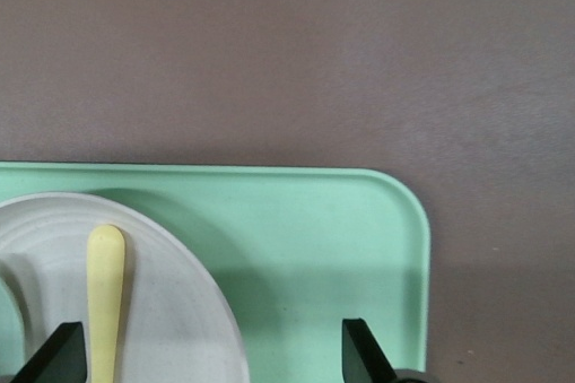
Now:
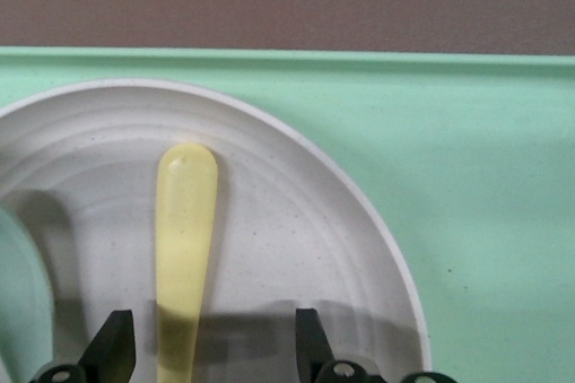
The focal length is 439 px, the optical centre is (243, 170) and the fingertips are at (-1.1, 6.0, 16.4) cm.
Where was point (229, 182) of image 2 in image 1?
[134, 249]
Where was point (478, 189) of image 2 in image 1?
[300, 250]
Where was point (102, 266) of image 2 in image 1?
[56, 302]
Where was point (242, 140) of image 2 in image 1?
[139, 223]
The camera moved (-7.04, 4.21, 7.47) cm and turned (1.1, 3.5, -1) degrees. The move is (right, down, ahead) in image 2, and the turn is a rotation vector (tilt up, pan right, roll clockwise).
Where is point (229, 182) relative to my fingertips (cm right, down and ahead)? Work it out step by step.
In image 1: (134, 249)
Lens distortion: small
With the camera's turn undone = (134, 249) rotated by (-1.1, -3.5, 1) degrees = (103, 257)
Shift in x = 103 - 229 = -126 px
Pixels from centre = 103 - 243 = -140 px
Depth = (focal length × move right - pixels from centre × move ahead) / shift = (439 × (-7.04) - (-140) × 7.47) / (-126) = (-3090.56 - (-1045.8)) / (-126) = -2044.76 / (-126) = 16.2 cm
Right of the camera = (x - centre x) × depth / focal length = (229 - 243) × 16.2 / 439 = -0.5 cm
Down from the camera = (y - centre y) × depth / focal length = (182 - 170) × 16.2 / 439 = 0.4 cm
From the fingertips = (right, down, depth) - fingertips = (-0.5, 0.4, 16.2) - (-1.1, 6.0, 16.4) = (0.6, -5.6, -0.2) cm
Between the fingers? no
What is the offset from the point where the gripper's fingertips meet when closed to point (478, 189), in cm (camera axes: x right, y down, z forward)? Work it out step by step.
In image 1: (300, 250)
Lens distortion: small
With the camera's turn undone = (300, 250) rotated by (-1.1, -3.5, 1) degrees = (272, 259)
Shift in x = 272 - 478 = -206 px
Pixels from centre = 272 - 243 = 29 px
Depth = (focal length × move right - pixels from centre × move ahead) / shift = (439 × (-7.04) - 29 × 7.47) / (-206) = (-3090.56 - 216.63) / (-206) = -3307.19 / (-206) = 16.1 cm
Right of the camera = (x - centre x) × depth / focal length = (478 - 243) × 16.1 / 439 = 8.6 cm
Down from the camera = (y - centre y) × depth / focal length = (189 - 170) × 16.1 / 439 = 0.7 cm
From the fingertips = (right, down, depth) - fingertips = (8.6, 0.7, 16.1) - (-1.1, 6.0, 16.4) = (9.7, -5.3, -0.3) cm
Between the fingers? no
